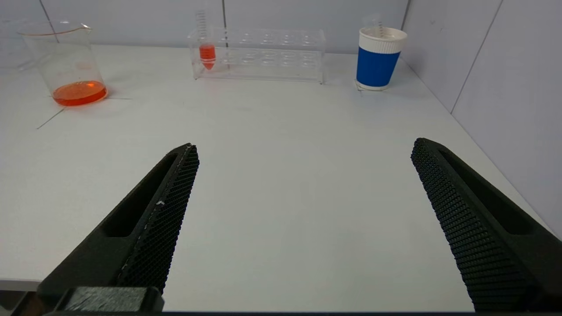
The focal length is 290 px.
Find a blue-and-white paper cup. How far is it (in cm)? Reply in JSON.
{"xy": [379, 48], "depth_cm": 45.2}
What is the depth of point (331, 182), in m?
0.316
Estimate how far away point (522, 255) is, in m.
0.068
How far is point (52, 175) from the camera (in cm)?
31.2
